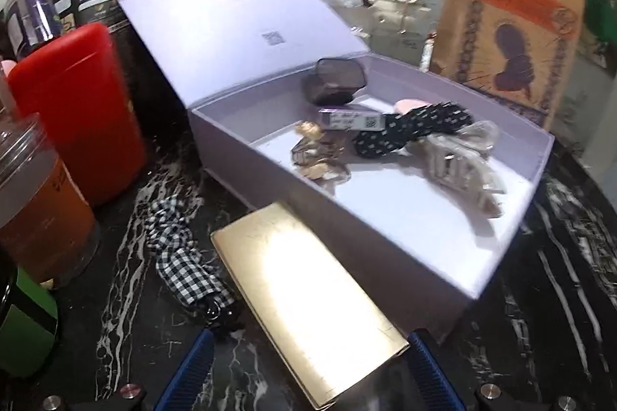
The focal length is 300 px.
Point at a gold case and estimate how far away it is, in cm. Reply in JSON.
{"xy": [308, 306], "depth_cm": 12.2}
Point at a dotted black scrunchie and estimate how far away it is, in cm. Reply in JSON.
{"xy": [410, 131], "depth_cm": 21.0}
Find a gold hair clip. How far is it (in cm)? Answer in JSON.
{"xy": [318, 156], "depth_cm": 20.9}
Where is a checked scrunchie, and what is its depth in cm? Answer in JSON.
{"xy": [189, 256], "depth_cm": 15.4}
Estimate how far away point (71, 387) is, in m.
0.125
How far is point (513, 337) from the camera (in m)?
0.143
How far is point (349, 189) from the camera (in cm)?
21.6
